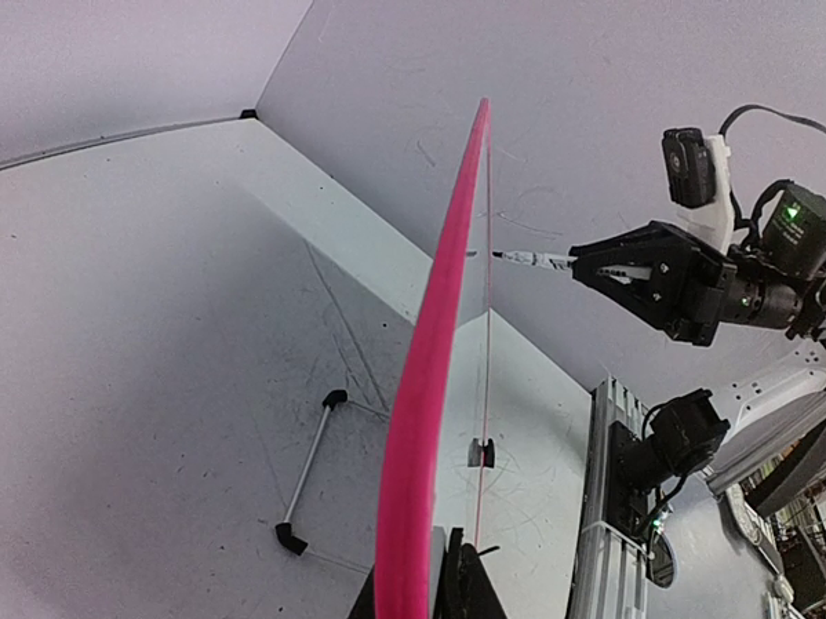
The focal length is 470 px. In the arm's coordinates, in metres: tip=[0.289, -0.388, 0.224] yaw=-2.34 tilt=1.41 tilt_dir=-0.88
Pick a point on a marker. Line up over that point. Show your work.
Marker: at (537, 261)
Going straight down, the gripper lands: below the picture
Offset right in the picture ≈ 0.094 m
Offset up in the picture ≈ 0.238 m
Picture right, in the arm's axes = (cos(yaw), sin(yaw)) = (cos(-2.34), sin(-2.34)) = (-0.696, -0.718)
Picture up, in the arm's axes = (-sin(yaw), cos(yaw)) = (0.718, -0.696)
Move = offset right × picture right + offset up × picture up = 0.094 × (-0.696, -0.718) + 0.238 × (0.718, -0.696) = (0.105, -0.233) m
Target = tip + move = (0.289, -0.388) + (0.105, -0.233) = (0.394, -0.621) m
Length of the move = √(0.105² + (-0.233)²) = 0.256 m
Lined up to begin with (within 0.02 m)? 0.256 ≥ 0.02, so no
